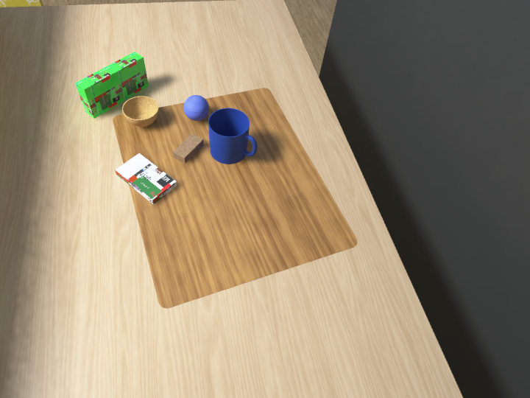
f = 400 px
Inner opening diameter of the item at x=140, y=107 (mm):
82 mm
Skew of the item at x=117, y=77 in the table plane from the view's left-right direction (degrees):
51 degrees
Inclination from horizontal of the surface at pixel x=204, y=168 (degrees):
0 degrees
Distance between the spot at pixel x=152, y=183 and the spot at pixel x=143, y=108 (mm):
247 mm
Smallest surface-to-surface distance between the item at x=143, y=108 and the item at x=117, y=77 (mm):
48 mm
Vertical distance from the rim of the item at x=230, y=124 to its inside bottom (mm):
89 mm
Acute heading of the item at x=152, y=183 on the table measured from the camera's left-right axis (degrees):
39 degrees
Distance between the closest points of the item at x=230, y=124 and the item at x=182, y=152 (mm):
17 mm
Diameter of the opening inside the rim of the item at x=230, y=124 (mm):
90 mm
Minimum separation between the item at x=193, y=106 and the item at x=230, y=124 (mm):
62 mm
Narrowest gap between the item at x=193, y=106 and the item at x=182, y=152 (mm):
48 mm
